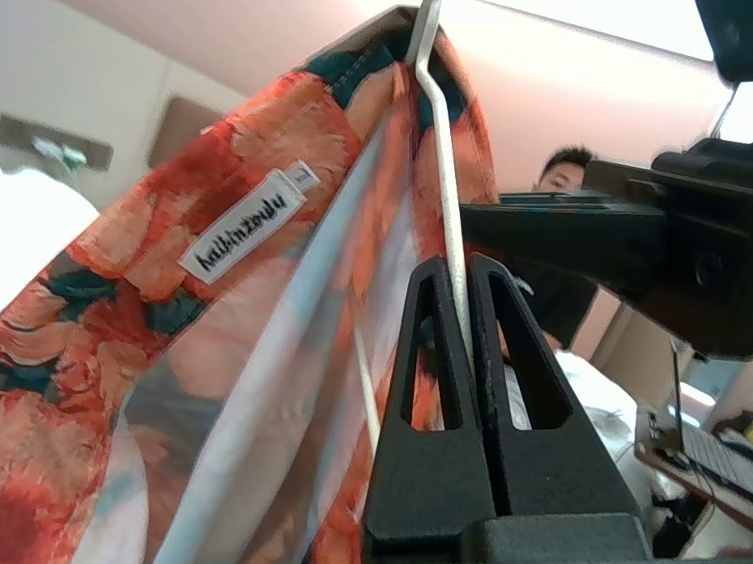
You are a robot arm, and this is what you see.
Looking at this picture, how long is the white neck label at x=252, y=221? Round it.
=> around 5 cm
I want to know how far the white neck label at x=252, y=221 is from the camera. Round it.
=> Roughly 17 cm.
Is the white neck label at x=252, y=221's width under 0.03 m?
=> Yes.
